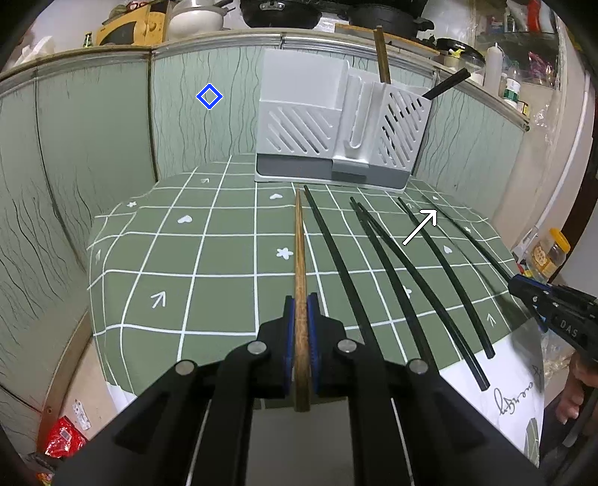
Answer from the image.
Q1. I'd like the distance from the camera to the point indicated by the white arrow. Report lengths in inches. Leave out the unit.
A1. 12.5

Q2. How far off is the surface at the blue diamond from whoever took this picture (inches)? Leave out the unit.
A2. 21.6

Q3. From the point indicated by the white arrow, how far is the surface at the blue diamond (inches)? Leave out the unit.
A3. 26.6

